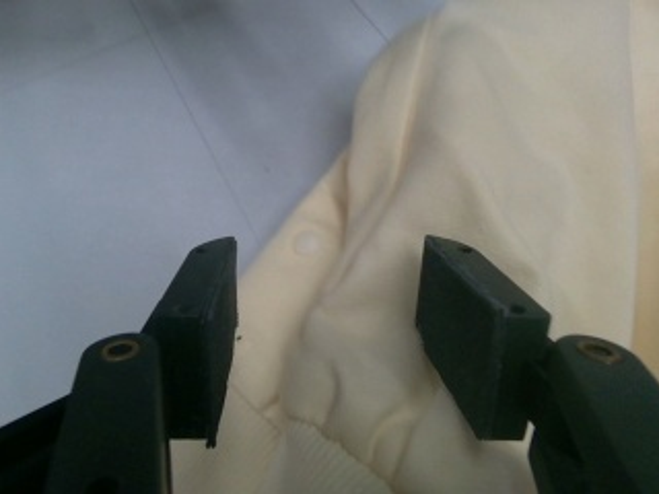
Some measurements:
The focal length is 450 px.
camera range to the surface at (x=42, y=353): 5.7 in
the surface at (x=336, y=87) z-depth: 7.6 in
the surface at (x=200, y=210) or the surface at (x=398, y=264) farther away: the surface at (x=200, y=210)
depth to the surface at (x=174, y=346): 2.8 in
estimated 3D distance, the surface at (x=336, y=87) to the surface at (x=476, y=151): 3.9 in
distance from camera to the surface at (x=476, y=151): 4.4 in
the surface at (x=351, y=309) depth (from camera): 4.5 in
